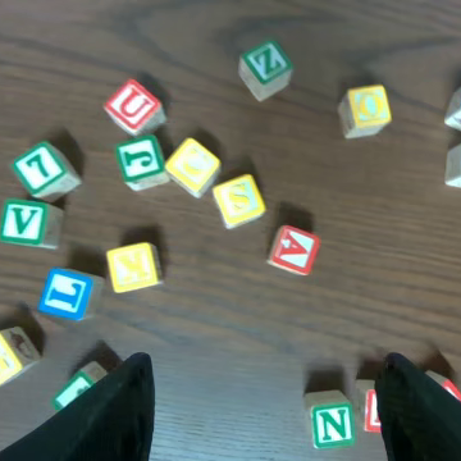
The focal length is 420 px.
Question: Suppose a light puff of air blows the red-rimmed cube @ (295,247) slightly toward the camera's right. Do the red-rimmed cube @ (295,247) and the block @ (1,356) end up closer together or further apart?
Answer: further apart

Question: If this photo were printed on thin paper and viewed through the back against a light, would the block @ (1,356) appear to the right or left of the red-rimmed cube @ (295,247)?
Answer: right

